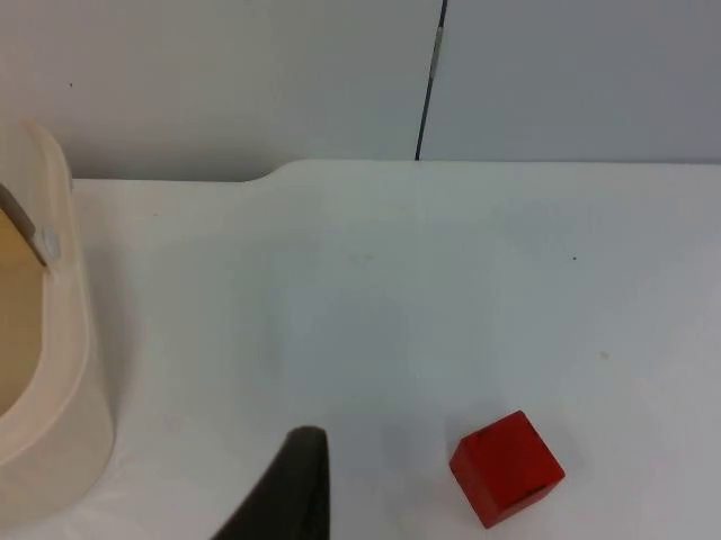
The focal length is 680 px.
What is the distance between the camera and the block, in centimeters? Tell me briefly.
In camera coordinates, the block has a depth of 44.1 cm.
What width must the gripper clear to close on the block, in centimeters? Tell me briefly.
Width-wise, the block comes in at 6.6 cm.
